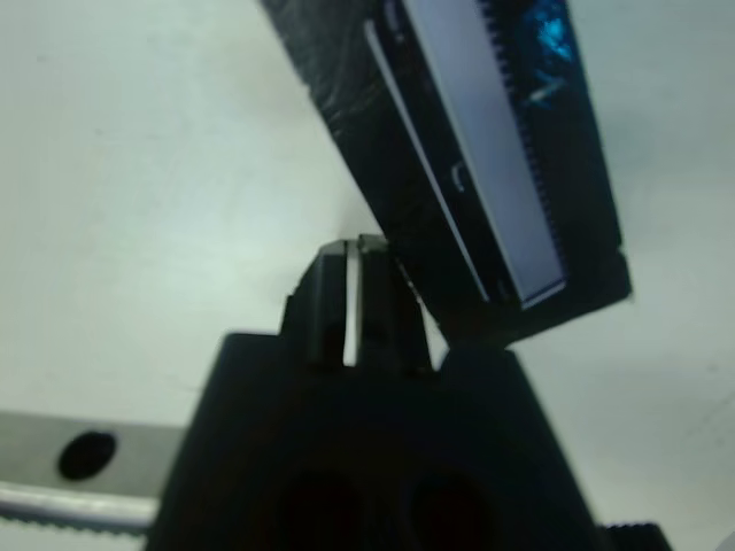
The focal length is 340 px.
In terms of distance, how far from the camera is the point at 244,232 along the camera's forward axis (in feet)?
0.389

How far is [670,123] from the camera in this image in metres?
0.099

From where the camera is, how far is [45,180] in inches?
4.40

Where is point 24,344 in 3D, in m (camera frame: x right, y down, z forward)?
(-0.142, 0.030, 0.147)

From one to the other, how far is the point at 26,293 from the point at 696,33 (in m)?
0.241

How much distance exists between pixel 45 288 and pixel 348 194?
126 millimetres

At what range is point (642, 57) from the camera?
9.1 cm

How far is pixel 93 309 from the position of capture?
5.37 inches

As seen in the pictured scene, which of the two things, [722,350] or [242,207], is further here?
[722,350]

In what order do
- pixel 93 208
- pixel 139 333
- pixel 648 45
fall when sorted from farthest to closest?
pixel 139 333 > pixel 93 208 > pixel 648 45

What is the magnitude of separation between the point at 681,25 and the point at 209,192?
145 millimetres

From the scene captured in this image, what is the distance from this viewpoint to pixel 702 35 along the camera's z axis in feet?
0.286

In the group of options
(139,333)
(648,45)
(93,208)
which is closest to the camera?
(648,45)

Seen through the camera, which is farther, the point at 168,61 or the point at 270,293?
the point at 270,293

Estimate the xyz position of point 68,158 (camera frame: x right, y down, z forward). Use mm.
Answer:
(-90, -38, 108)

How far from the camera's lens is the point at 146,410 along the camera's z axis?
16.5cm

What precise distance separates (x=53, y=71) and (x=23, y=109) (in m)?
0.017

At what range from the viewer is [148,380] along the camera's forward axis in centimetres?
15.5

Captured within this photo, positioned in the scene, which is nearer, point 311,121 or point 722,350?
point 311,121

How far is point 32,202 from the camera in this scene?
0.115m

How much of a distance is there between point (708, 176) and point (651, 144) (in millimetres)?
26

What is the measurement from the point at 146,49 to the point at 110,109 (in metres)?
0.021

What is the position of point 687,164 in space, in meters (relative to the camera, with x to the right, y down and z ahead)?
(0.109, -0.036, 0.105)
